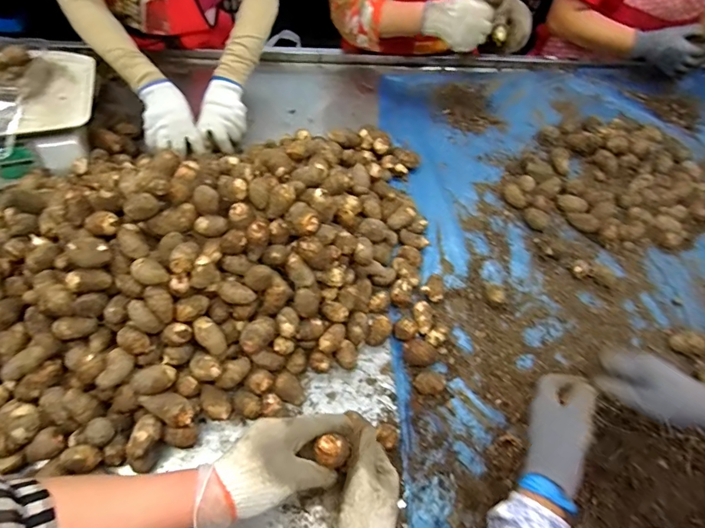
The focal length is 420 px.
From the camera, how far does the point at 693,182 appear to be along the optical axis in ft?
2.785

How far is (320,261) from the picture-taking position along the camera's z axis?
636 millimetres

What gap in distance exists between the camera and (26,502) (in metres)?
0.318

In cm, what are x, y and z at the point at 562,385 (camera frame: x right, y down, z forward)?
(25.9, 14.9, 51.6)

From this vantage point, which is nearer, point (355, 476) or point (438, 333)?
point (355, 476)

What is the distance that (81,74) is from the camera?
797 mm

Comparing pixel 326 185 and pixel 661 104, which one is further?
pixel 661 104

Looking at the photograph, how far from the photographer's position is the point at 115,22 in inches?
33.63

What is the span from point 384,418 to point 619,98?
934mm

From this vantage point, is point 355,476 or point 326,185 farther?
point 326,185

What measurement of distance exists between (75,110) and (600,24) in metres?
1.104

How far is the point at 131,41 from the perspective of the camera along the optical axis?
0.909 meters

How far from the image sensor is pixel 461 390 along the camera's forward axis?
0.649 meters

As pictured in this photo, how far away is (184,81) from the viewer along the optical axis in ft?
3.371

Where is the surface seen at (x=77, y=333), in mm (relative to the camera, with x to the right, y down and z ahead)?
(-382, 97, 583)

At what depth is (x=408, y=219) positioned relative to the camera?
0.754 metres

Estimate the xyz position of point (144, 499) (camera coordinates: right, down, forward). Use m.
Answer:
(-0.180, 0.203, 0.362)

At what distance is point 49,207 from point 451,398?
0.651 meters

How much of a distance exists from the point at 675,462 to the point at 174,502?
0.620 meters

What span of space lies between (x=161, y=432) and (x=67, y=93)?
0.638 metres

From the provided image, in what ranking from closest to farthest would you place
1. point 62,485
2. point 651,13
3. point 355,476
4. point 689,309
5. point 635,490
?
point 62,485 → point 355,476 → point 635,490 → point 689,309 → point 651,13

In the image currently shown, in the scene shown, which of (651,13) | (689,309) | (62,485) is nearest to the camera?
(62,485)

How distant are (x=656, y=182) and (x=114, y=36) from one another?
113.8 centimetres
